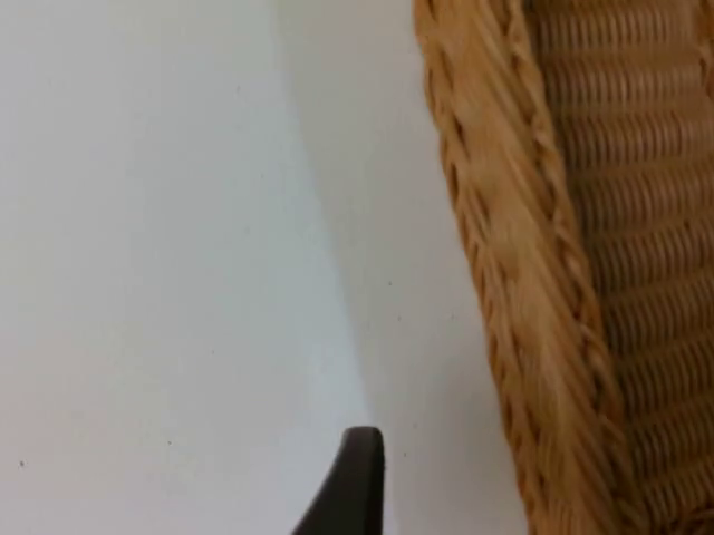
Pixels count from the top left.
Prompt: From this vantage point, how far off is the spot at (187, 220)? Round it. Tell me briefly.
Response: Looks like 20 cm.

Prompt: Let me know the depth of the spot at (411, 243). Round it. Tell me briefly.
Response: I'd estimate 22 cm.

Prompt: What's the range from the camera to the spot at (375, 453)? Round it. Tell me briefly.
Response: The camera is 11 cm from the spot at (375, 453).

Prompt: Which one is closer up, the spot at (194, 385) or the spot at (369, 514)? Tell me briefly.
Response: I'd say the spot at (369, 514).

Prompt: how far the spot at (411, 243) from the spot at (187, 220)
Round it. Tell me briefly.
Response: Somewhere around 7 cm.

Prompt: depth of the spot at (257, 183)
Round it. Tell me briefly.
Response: Looks like 22 cm.

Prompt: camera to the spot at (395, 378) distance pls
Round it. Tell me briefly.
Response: Maybe 22 cm.

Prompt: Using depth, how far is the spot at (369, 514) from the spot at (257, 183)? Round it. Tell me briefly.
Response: The distance is about 15 cm.

